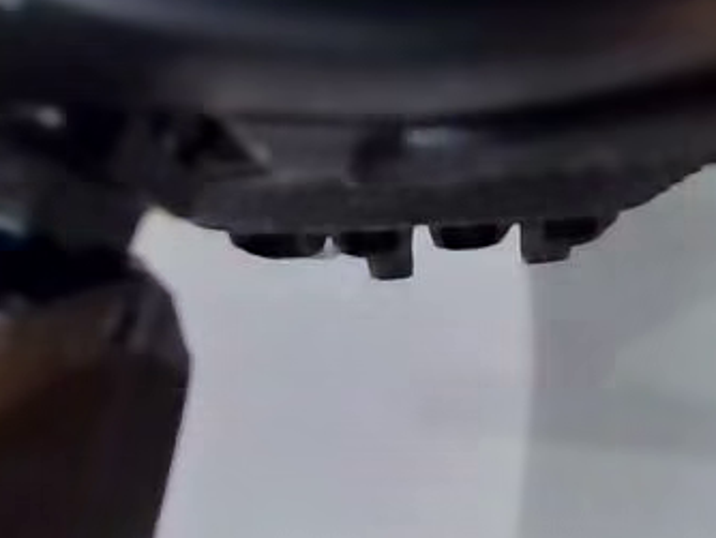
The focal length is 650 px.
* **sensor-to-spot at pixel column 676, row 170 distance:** 7.0 centimetres.
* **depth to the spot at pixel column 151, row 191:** 6.4 centimetres.
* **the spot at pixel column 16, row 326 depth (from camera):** 4.8 centimetres.
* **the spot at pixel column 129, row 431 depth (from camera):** 6.1 centimetres.
